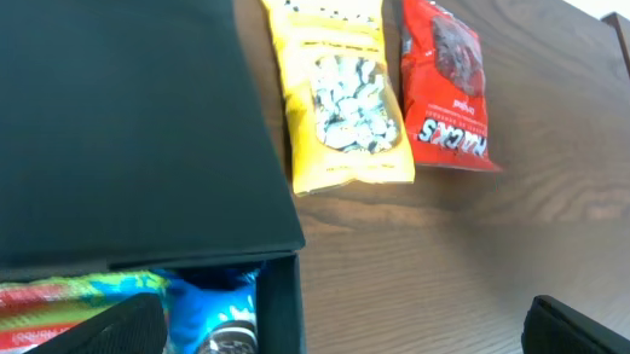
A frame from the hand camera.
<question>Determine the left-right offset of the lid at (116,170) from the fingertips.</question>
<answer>9.4cm left to line up with the lid at (116,170).</answer>
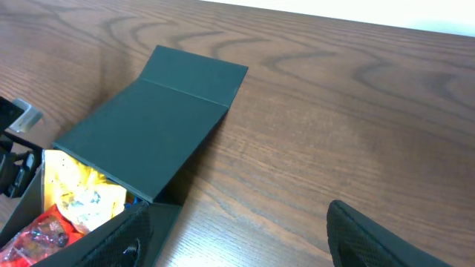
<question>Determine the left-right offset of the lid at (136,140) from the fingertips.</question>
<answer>14.6cm left to line up with the lid at (136,140).</answer>
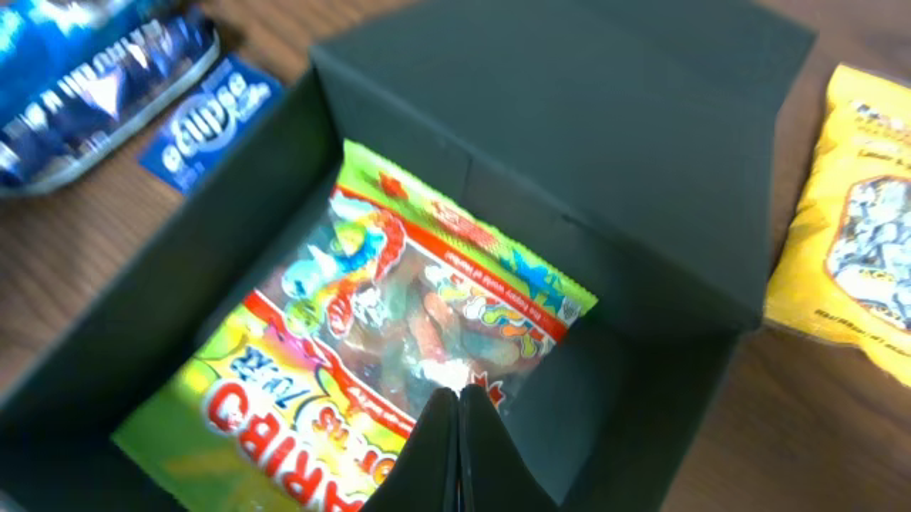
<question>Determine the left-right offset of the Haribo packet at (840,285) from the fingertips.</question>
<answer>19.2cm right to line up with the Haribo packet at (840,285).</answer>
